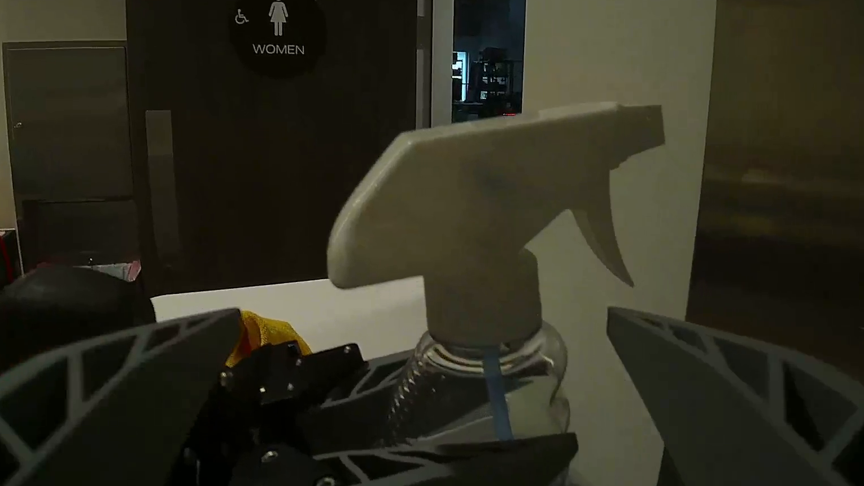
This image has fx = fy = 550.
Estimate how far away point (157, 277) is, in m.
1.750
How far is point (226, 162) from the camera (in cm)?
173.1
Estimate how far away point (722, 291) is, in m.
0.233
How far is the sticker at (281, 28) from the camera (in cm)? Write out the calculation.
Actual size ≈ 30.2 cm
Edge pixels: (228, 28), (326, 28)
Size in the image = 326 − 228 = 98 px
Depth = focal length × actual size ÷ size in the image = 550 × 30.2 ÷ 98 = 169.5 cm
